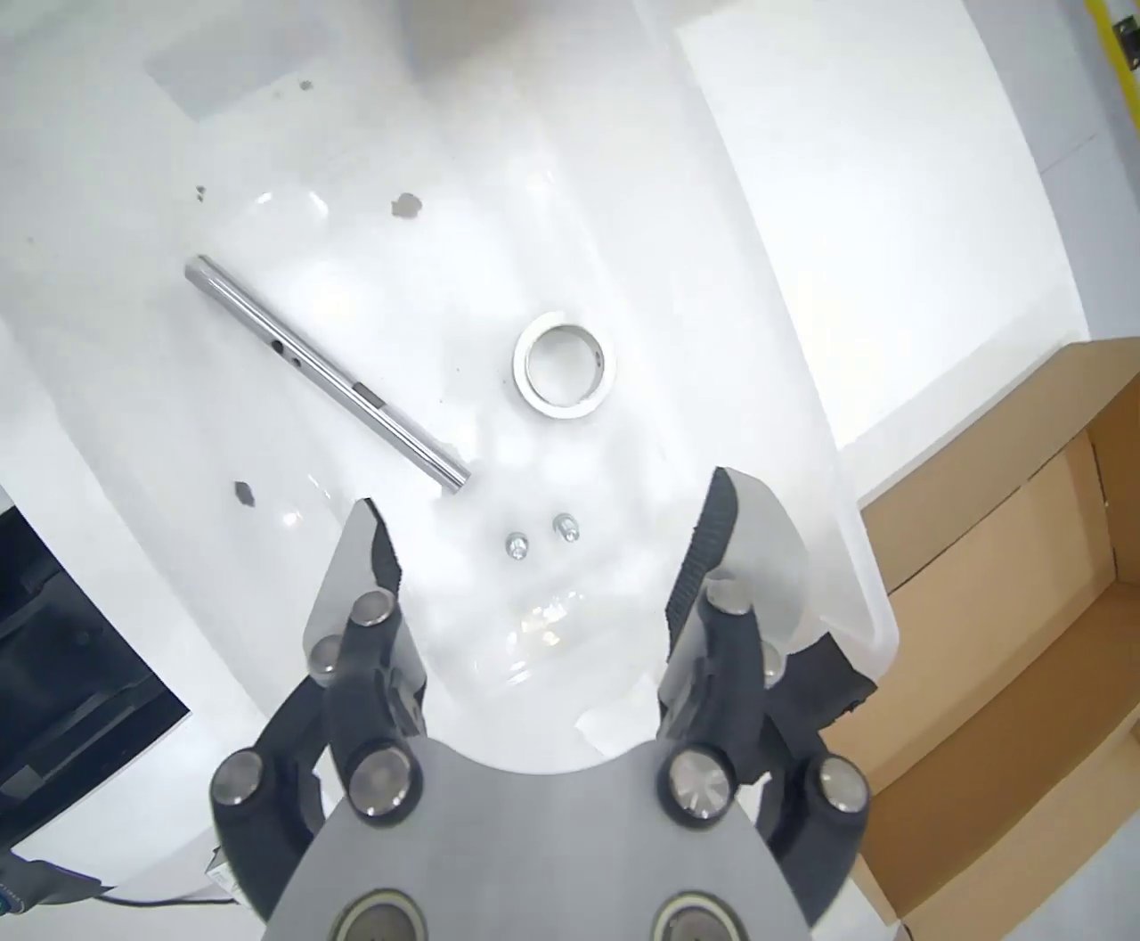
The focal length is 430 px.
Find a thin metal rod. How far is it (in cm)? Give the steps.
Pixel: (325, 375)
Endpoints: (189, 260), (464, 484)
Span in the image = √((464 - 189)² + (484 - 260)²) = 355 px
True span ≈ 16.1 cm
Depth = focal length × true span / span in the image = 430 × 16.1 / 355 = 19.5 cm
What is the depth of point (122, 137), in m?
0.185
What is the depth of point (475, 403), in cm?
22.2
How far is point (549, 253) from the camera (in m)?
0.217
